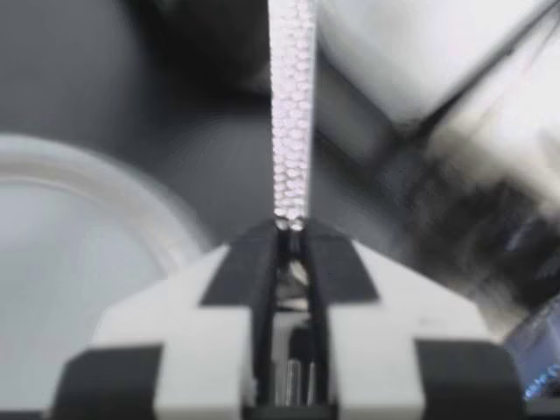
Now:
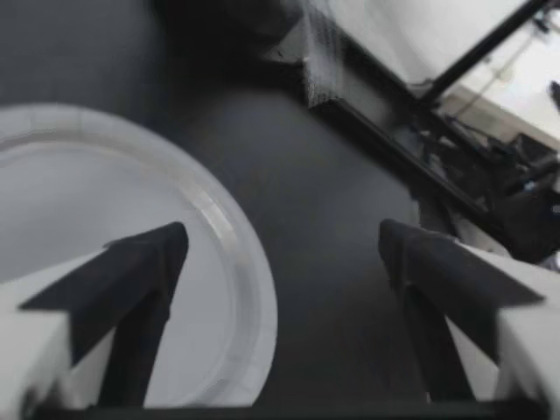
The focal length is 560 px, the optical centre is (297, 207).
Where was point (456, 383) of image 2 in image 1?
on the gripper
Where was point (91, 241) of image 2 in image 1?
[56, 289]
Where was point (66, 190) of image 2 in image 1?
[29, 232]
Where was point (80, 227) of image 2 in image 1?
[44, 274]
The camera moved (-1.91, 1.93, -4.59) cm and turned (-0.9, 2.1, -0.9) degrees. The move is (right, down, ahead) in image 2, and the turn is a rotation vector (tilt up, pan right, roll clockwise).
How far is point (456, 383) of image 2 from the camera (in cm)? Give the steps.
Same point in image 1: it moves with the camera, so can't triangulate
Estimated depth: about 9.9 cm
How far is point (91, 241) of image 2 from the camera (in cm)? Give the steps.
Same point in image 1: (56, 289)
Lens distortion: small
With the camera's turn undone = (56, 289) rotated by (0.9, -2.1, 0.9) degrees = (31, 277)
Parallax in x = 31 - 91 = -60 px
Pixels from centre = 31 - 297 = -266 px
Depth = (focal length * move right - pixels from centre * move ahead) / parallax = (560 * (-1.91) - (-266) * (-4.59)) / (-60) = (-1069.6 - 1220.94) / (-60) = -2290.54 / (-60) = 38.2 cm
